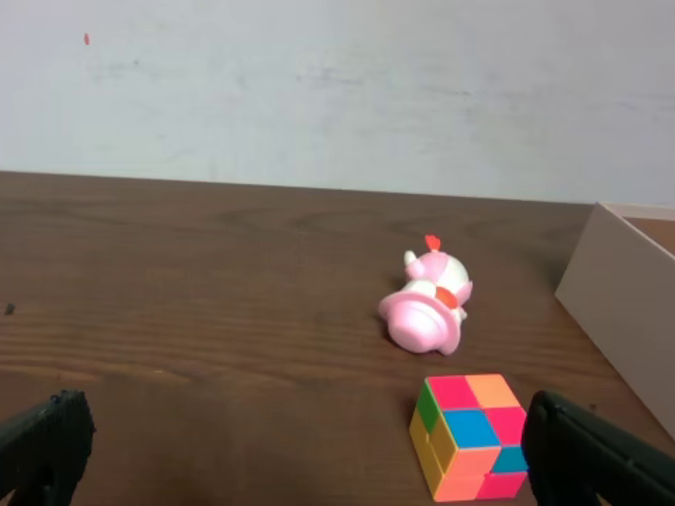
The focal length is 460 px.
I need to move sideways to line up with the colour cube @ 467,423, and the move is 91 mm right.
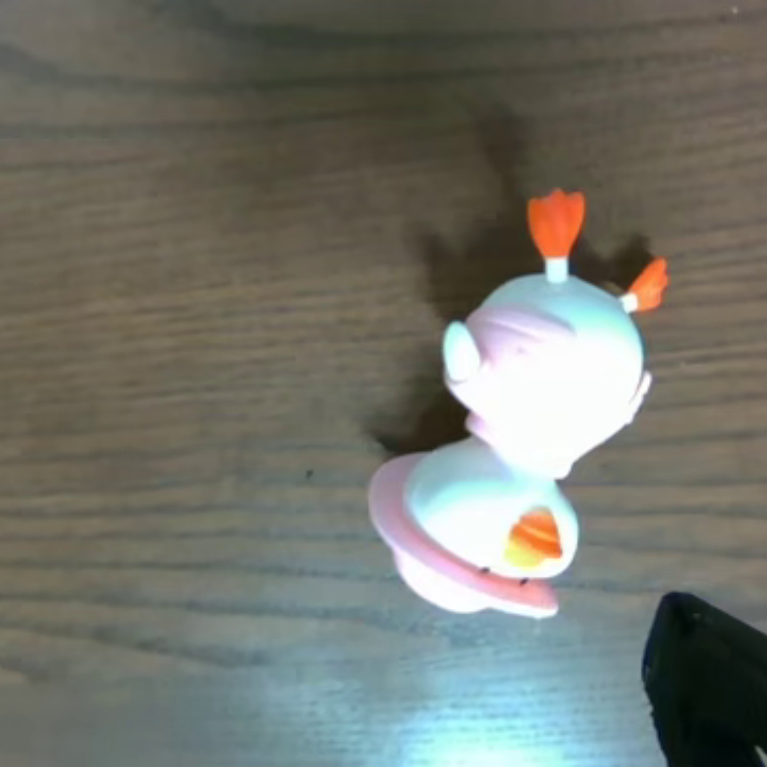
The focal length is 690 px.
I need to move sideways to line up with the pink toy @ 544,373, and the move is 66 mm right.
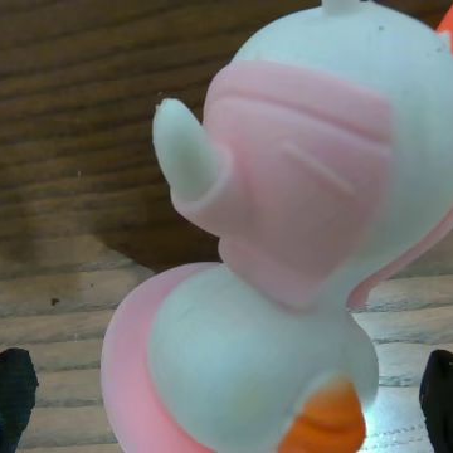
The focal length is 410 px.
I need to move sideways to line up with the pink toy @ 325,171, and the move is 17 mm right.
